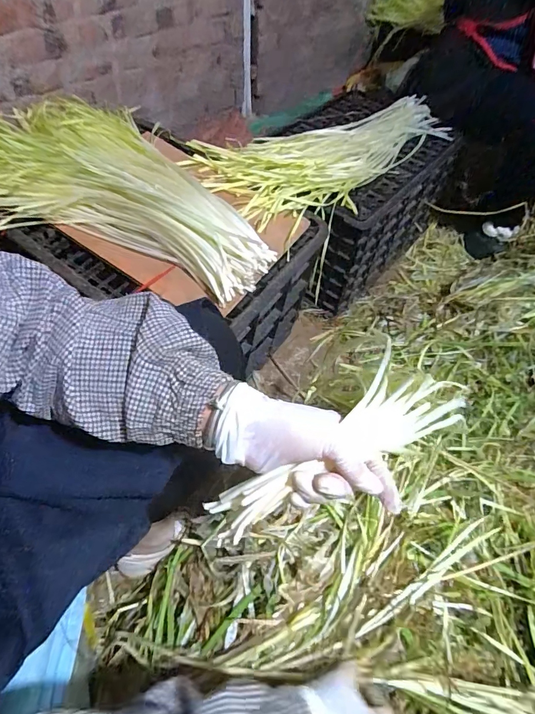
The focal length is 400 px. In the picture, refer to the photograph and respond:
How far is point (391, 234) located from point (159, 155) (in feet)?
1.83

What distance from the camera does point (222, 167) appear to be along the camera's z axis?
721mm

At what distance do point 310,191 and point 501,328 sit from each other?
18.53 inches

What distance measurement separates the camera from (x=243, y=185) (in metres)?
0.71

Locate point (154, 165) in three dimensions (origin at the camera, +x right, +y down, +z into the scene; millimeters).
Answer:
(-183, -310, 617)

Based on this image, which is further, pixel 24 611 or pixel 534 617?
pixel 534 617

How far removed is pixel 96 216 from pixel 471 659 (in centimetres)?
76.4

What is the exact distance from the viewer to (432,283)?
1013 millimetres

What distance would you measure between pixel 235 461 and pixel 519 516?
57.4 cm

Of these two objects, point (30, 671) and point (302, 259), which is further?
point (302, 259)

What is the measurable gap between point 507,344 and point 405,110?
0.62 metres

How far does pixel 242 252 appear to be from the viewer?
1.846ft

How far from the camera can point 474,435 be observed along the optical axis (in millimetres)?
803

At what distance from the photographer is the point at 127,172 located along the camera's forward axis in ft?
1.93

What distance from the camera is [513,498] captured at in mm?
703

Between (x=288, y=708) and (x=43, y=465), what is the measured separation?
0.29 metres

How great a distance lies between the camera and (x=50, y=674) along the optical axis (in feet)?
1.30

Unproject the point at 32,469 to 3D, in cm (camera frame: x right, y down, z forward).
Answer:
(-21.8, 10.1, 37.5)

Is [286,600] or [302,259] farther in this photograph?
[302,259]

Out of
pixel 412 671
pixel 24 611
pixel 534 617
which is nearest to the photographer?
pixel 24 611

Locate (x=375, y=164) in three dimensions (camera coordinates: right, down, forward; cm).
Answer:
(23.1, -41.9, 83.9)

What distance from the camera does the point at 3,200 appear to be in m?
0.60

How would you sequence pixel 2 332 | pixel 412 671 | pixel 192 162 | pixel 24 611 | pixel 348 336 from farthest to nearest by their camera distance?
pixel 348 336
pixel 192 162
pixel 412 671
pixel 24 611
pixel 2 332
